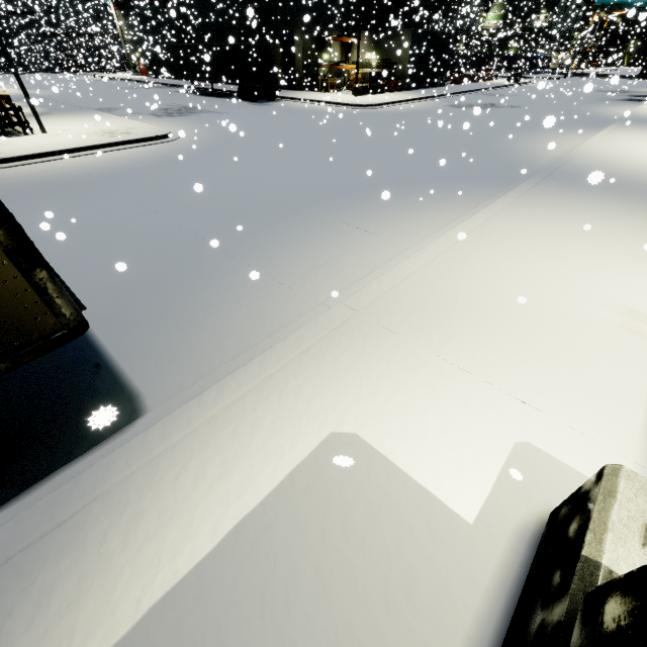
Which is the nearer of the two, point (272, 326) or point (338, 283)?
point (272, 326)

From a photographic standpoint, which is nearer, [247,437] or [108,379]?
[247,437]

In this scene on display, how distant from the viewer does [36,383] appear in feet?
13.9

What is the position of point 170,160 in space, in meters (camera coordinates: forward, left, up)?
(13.12, 6.21, 6.62)

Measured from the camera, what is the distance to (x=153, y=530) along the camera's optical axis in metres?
2.73

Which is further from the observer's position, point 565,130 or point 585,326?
point 565,130

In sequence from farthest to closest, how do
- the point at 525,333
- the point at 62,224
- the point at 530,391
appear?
the point at 62,224
the point at 525,333
the point at 530,391

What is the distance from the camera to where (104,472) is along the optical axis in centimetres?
305

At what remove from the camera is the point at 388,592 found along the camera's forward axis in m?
2.42

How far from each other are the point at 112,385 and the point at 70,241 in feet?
17.2

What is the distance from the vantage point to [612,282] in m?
5.71

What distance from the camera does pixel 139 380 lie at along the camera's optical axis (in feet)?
14.1

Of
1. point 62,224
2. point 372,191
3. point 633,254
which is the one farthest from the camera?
point 372,191

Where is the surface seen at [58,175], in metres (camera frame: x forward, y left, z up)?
(11.45, 9.40, 5.24)

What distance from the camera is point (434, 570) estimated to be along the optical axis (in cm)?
252

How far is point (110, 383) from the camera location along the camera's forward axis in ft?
14.0

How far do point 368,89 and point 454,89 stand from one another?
1241 centimetres

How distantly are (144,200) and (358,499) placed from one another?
33.2 ft

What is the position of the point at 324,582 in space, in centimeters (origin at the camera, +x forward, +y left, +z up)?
(246, 0, -197)

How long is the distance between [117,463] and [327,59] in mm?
43770

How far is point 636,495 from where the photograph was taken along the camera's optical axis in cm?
204

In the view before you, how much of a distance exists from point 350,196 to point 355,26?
39.0m

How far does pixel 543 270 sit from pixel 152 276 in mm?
7438
